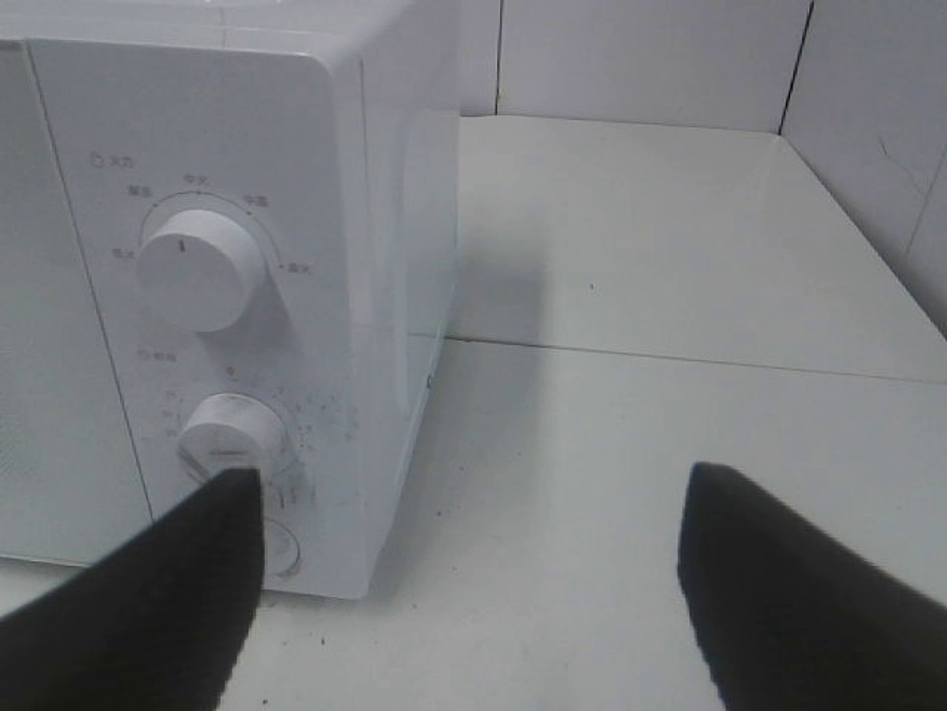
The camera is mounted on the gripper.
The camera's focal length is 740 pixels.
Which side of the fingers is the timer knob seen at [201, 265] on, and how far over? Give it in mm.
For the timer knob seen at [201, 265]: 85 mm left.

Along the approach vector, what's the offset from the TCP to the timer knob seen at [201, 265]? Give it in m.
Estimated 0.131 m.

